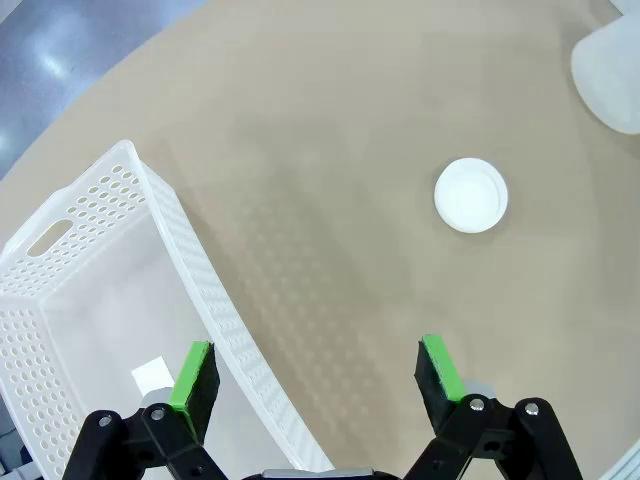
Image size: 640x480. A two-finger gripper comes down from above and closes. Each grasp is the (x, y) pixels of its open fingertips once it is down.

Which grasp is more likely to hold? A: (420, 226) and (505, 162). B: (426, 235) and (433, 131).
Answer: A

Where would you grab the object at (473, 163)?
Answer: [[436, 158], [500, 236]]

